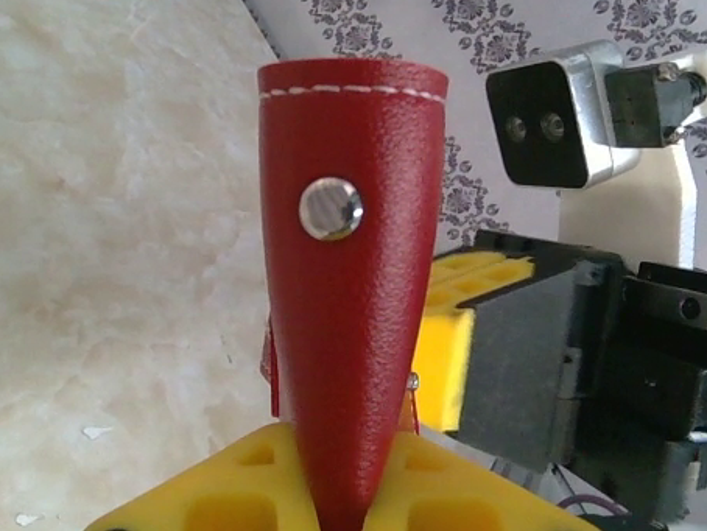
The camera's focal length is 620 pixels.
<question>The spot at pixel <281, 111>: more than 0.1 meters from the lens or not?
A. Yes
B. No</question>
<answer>B</answer>
